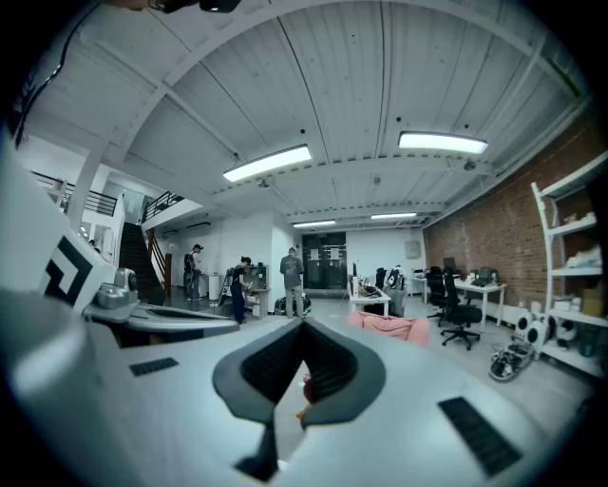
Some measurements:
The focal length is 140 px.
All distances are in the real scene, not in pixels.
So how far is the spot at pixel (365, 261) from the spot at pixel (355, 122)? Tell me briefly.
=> About 4.41 m, straight-line.
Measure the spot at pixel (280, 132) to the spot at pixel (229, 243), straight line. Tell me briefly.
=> Estimated: 3.41 m.
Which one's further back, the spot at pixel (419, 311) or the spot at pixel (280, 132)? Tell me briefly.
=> The spot at pixel (419, 311).
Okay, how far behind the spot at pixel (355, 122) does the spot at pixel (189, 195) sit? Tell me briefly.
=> Roughly 1.06 m.
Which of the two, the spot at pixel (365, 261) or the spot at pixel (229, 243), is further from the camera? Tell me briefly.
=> The spot at pixel (365, 261) is the more distant one.
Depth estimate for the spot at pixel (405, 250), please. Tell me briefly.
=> The camera is 4.56 m from the spot at pixel (405, 250).
